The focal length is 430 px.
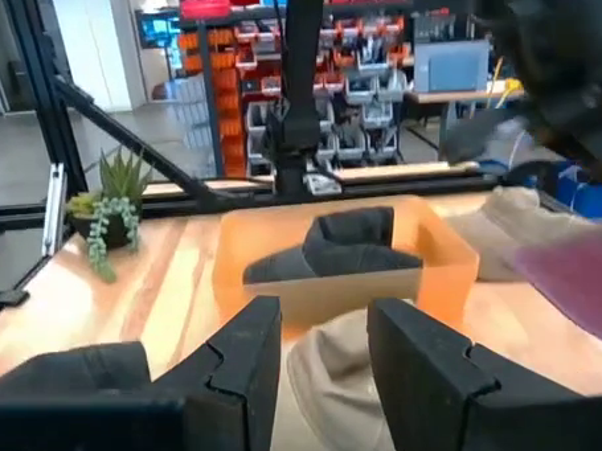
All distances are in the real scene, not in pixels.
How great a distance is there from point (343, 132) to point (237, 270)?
2.005 metres

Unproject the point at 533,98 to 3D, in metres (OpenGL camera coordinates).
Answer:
(0.148, 0.081, -0.279)

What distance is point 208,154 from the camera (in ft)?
10.050

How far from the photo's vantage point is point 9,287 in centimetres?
52.4

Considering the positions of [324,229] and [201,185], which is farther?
[201,185]

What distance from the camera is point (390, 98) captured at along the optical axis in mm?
2209

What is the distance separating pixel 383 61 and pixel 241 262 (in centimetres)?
192.9

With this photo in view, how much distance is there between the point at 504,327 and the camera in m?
0.416

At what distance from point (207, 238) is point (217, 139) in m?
2.277

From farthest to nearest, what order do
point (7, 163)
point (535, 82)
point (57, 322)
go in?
point (7, 163), point (57, 322), point (535, 82)

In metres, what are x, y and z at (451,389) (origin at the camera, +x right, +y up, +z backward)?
(0.023, -0.025, -0.065)

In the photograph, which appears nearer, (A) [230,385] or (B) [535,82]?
(A) [230,385]

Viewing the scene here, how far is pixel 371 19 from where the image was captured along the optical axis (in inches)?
83.56

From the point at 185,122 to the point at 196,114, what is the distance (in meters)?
0.141

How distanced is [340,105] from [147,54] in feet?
11.226

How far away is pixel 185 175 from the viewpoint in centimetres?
70.6

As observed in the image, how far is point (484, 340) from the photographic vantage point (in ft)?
1.311

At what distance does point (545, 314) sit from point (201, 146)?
292.7 cm

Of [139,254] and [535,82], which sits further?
[139,254]

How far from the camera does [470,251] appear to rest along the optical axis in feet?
1.353

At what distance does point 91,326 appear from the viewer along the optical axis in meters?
0.449

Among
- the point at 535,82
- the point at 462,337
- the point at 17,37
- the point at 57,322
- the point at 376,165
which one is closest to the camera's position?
the point at 462,337

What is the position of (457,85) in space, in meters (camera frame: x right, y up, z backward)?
(0.798, 0.720, -2.244)
